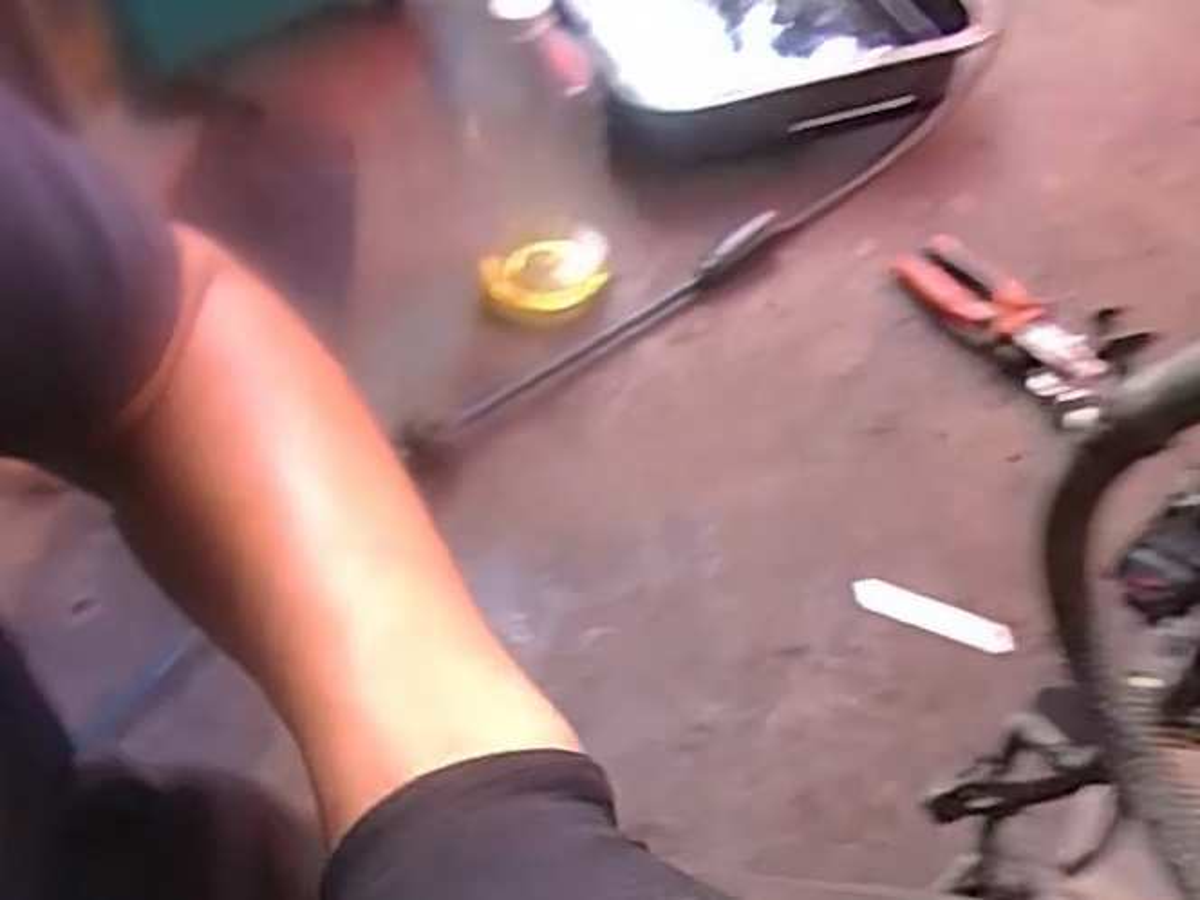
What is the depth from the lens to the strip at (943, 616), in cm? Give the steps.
Edges: (851, 586), (1015, 645)
Physical size across the line of sight ~ 12.3 cm
Size in pixels = sqrt((1015 - 851)**2 + (645 - 586)**2) = 174 px
Focal length ~ 1240 px
Distance = focal length * physical size / size in pixels = 1240 * 12.3 / 174 = 87.7 cm
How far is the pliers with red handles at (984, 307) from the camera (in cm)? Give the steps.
Edges: (905, 252), (1092, 378)
Physical size across the line of sight ~ 18.6 cm
Size in pixels = sqrt((1092 - 905)**2 + (378 - 252)**2) = 225 px
Distance = focal length * physical size / size in pixels = 1240 * 18.6 / 225 = 102.5 cm
